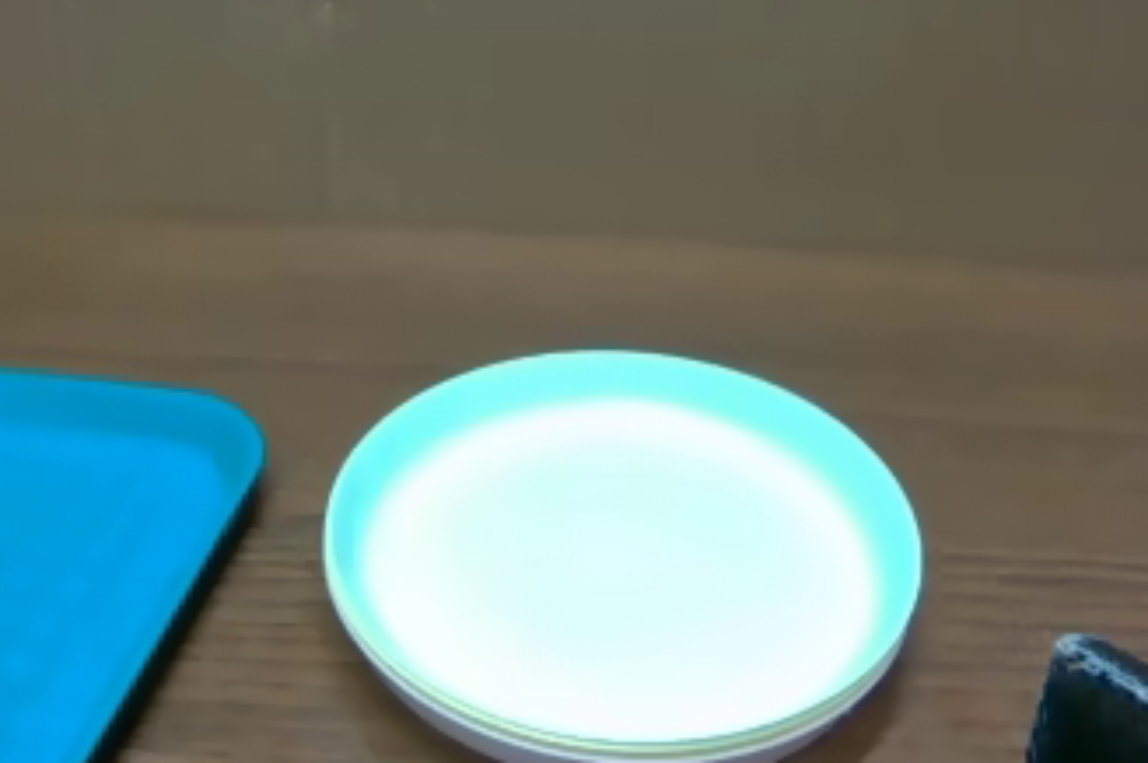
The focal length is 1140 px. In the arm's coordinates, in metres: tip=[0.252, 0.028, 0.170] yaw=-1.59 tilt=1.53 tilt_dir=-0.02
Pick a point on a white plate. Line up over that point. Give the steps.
White plate: at (621, 540)
Going straight down, the gripper lands: below the image
Error right in the image ~ 0.046 m
Error up in the image ~ 0.235 m
Image right, in the arm's axes = (cos(yaw), sin(yaw)) = (cos(-1.59), sin(-1.59)) = (-0.019, -1.000)
Image up, in the arm's axes = (-sin(yaw), cos(yaw)) = (1.000, -0.019)
Move = error right * image right + error up * image up = 0.046 * (-0.019, -1.000) + 0.235 * (1.000, -0.019) = (0.234, -0.050) m
Goal = tip + move = (0.252, 0.028) + (0.234, -0.050) = (0.486, -0.022) m
Distance to move = sqrt(0.234**2 + (-0.050)**2) = 0.239 m
Lined up before the move (within 0.02 m)? 0.239 >= 0.02, so no
